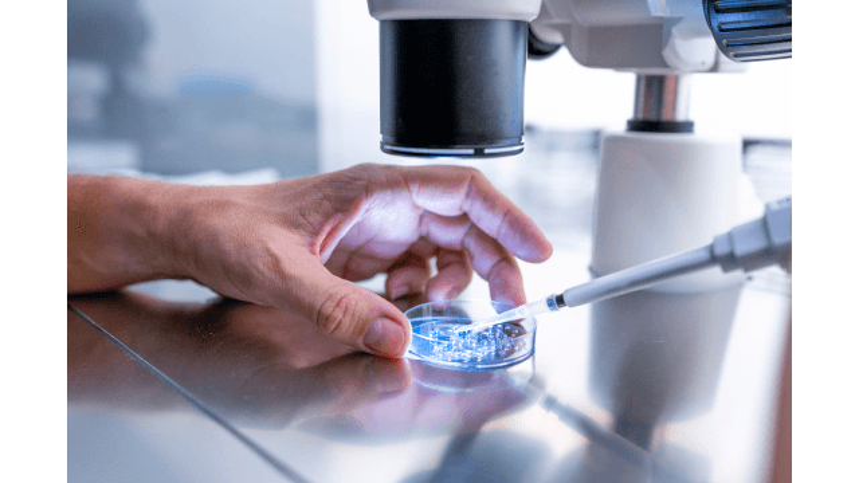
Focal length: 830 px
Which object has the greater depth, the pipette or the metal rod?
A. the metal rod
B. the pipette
A.
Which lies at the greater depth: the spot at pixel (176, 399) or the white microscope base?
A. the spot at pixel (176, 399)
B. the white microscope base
B.
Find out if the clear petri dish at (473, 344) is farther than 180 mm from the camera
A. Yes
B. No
A.
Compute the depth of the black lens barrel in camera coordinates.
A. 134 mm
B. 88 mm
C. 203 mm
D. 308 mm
D.
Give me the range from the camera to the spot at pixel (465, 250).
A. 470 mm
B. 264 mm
A.
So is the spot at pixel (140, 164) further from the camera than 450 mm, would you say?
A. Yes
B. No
A.
